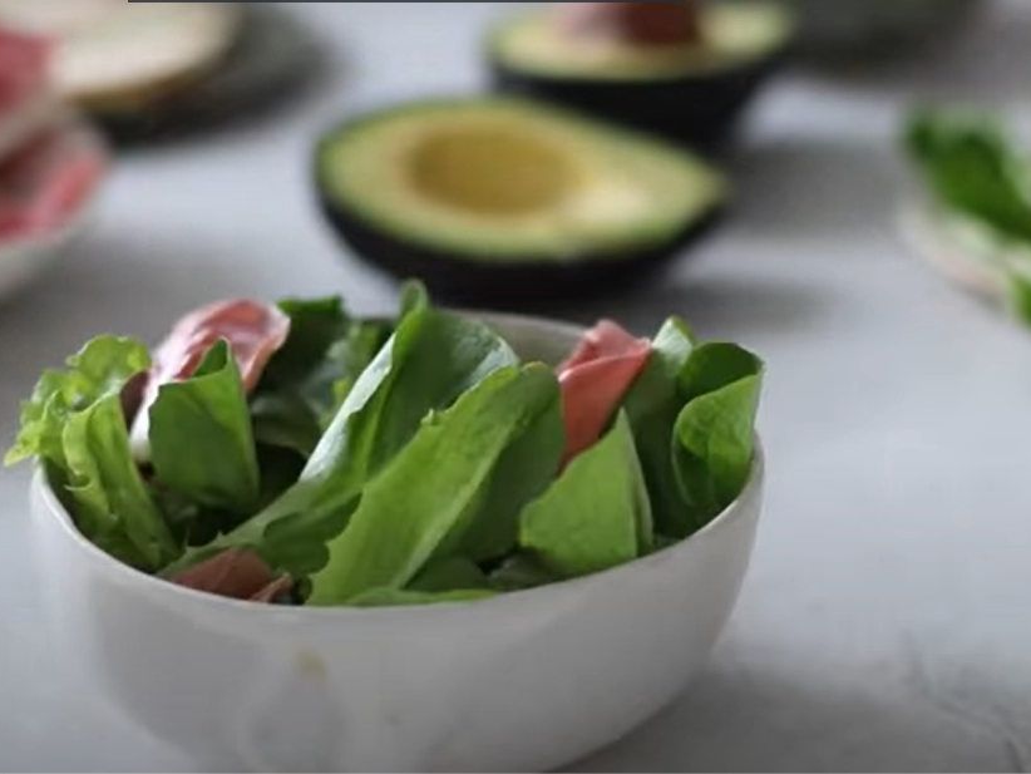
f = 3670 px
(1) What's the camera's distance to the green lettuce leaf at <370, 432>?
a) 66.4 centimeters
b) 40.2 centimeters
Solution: a) 66.4 centimeters
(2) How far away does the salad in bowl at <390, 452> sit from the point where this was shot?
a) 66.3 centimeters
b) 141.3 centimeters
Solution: a) 66.3 centimeters
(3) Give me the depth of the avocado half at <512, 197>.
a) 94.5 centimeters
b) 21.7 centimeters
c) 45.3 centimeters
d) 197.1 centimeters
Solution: a) 94.5 centimeters
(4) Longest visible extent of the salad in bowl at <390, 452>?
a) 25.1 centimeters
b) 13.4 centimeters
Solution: b) 13.4 centimeters
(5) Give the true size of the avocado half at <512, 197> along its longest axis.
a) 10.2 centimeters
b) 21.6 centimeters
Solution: a) 10.2 centimeters
